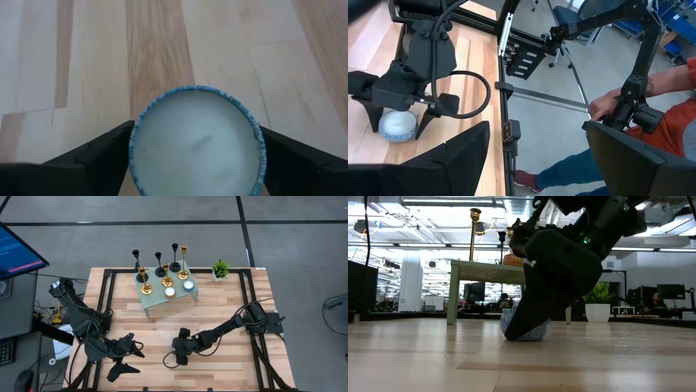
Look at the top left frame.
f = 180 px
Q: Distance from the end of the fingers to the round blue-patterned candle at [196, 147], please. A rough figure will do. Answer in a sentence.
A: Right now, the round blue-patterned candle at [196, 147] is 32mm from the gripper tips.
